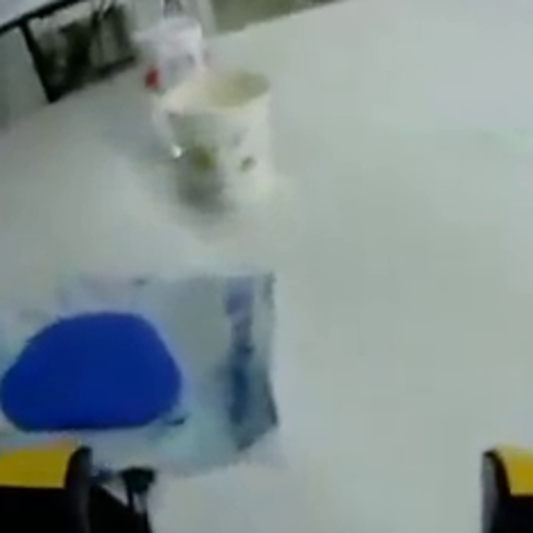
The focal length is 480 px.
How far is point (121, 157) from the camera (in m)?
0.428
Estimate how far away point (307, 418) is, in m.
0.214
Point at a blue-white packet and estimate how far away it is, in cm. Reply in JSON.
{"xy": [214, 323], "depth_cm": 25.5}
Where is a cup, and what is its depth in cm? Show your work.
Position in the image: (214, 148)
Edge pixels: (174, 138), (269, 135)
Apparent size = sqrt((269 - 174)^2 + (138 - 135)^2) = 95 px
Real size: about 6.3 cm
Distance = focal length * real size / apparent size = 480 * 6.3 / 95 = 31.8 cm
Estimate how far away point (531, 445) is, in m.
0.182
